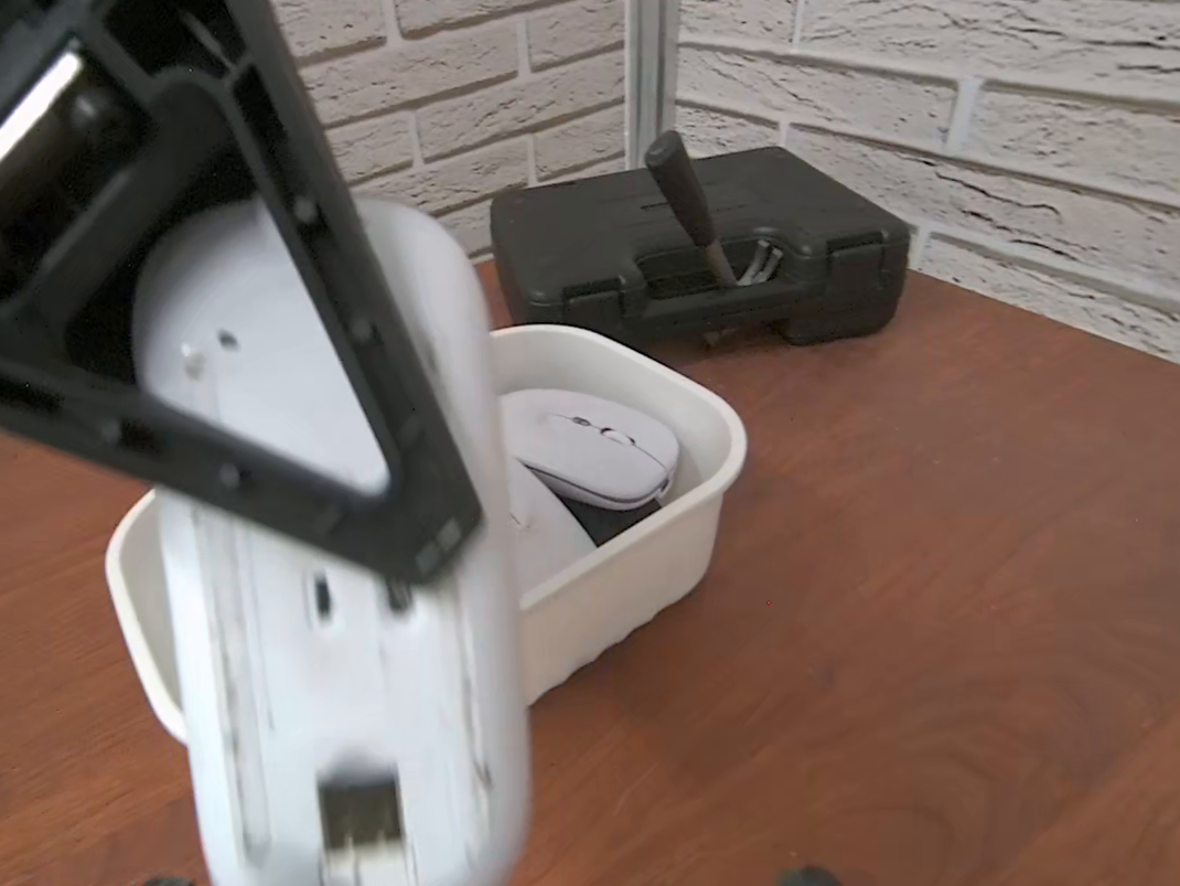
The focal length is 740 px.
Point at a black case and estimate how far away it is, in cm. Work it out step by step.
Pixel: (602, 265)
Edges: (493, 245), (908, 245)
Span in pixels = 908 - 493 = 415 px
Real span ≈ 25.8 cm
Depth = focal length * real span / span in pixels = 740 * 25.8 / 415 = 46.0 cm
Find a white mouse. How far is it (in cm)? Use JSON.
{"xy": [602, 454], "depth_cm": 34.0}
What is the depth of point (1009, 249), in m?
0.519
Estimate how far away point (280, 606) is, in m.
0.096
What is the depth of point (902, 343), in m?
0.457
